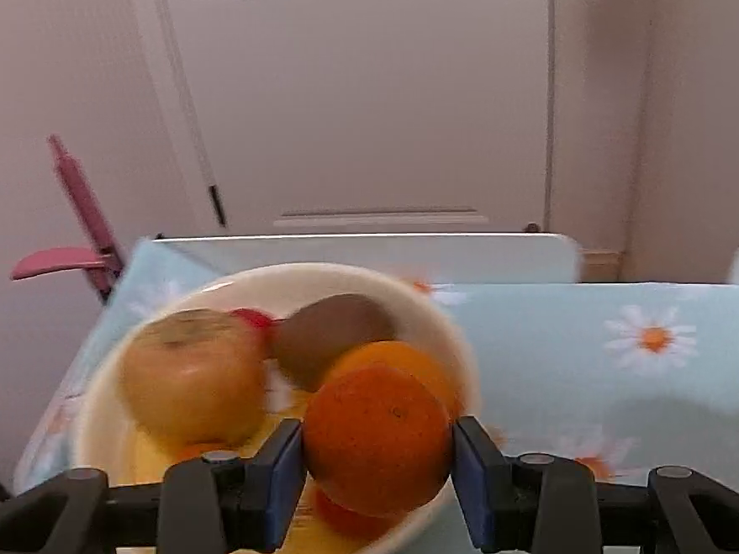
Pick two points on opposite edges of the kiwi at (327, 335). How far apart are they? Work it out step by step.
True size ≈ 6.1 cm
Opposite edges: (280, 367), (378, 303)
Size in pixels = sqrt((378 - 280)^2 + (367 - 303)^2) = 117 px
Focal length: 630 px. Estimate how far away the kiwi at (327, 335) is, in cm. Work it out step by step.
Depth = focal length * true size / size in pixels = 630 * 6.1 / 117 = 32.8 cm
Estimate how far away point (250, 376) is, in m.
0.28
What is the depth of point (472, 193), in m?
1.37
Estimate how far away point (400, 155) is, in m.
1.33
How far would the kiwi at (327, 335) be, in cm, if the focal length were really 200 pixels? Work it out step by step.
Depth = focal length * true size / size in pixels = 200 * 6.1 / 117 = 10.4 cm
